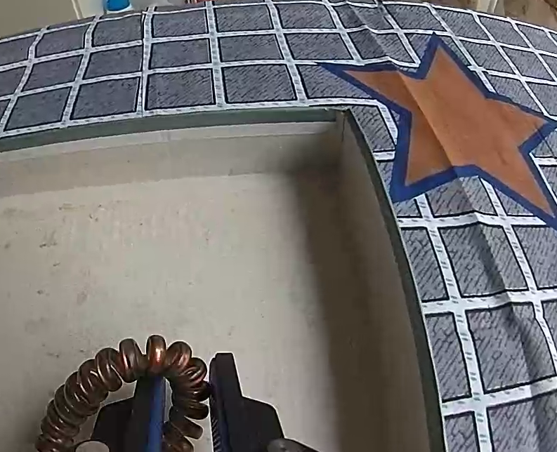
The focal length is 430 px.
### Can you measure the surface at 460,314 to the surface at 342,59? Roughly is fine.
about 17 centimeters

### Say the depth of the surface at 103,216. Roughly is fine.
about 17 centimeters

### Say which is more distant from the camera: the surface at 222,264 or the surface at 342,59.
the surface at 342,59

